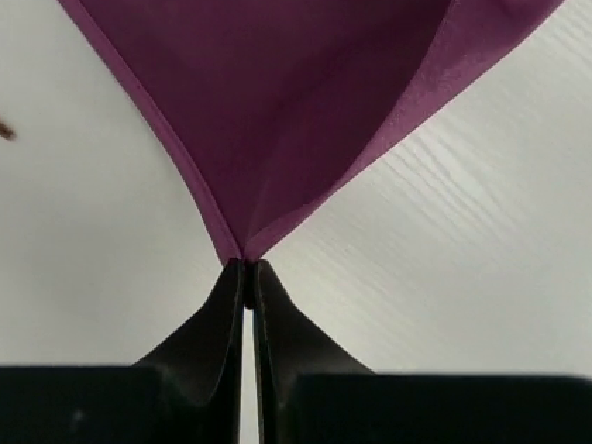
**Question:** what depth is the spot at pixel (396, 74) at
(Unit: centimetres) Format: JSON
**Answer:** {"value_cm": 22.0}

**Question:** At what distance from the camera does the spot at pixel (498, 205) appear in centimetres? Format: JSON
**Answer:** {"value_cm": 25.2}

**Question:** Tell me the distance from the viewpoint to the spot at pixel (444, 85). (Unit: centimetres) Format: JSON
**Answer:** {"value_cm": 21.5}

